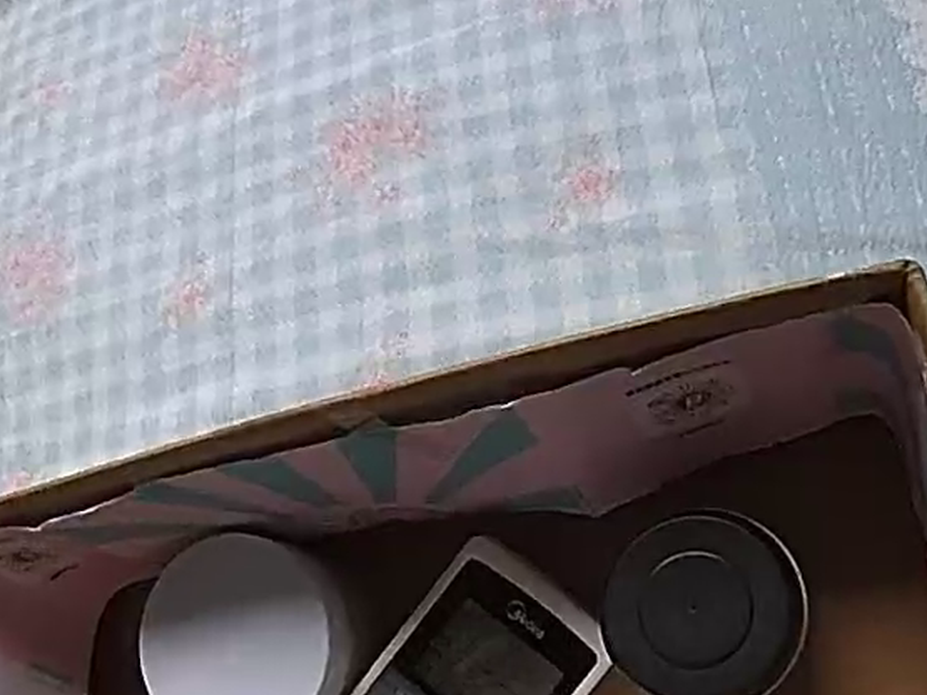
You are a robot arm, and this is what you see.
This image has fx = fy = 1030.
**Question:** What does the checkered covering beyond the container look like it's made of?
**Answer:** Fabric, seemingly quilted

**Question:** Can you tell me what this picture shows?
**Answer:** An open box lined with pink and teal patterned paper holds a white round item, a remote-like device with a screen and a dark round-topped item, next to a blue and white checked cloth with pink flowers.

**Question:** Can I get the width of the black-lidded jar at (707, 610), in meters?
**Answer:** about 0.050 meters

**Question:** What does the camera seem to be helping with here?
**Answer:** Probably reaching for or sorting items in a box

